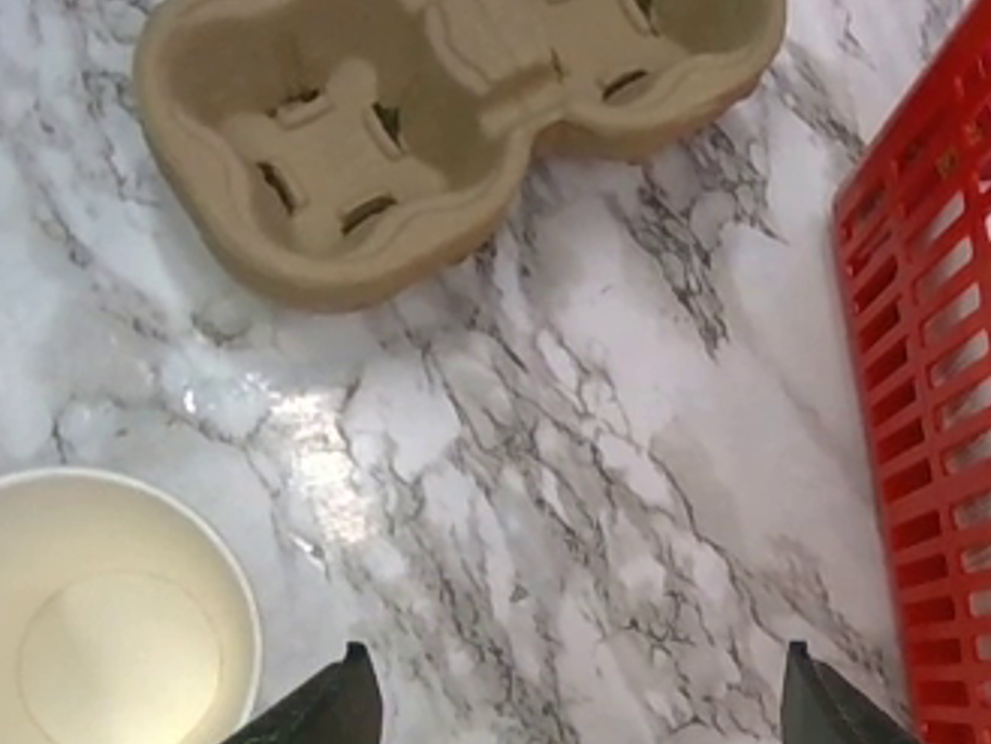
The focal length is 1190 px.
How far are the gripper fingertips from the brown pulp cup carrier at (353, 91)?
about 316 millimeters

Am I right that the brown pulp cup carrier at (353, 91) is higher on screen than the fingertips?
yes

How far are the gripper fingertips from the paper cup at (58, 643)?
about 285 millimeters

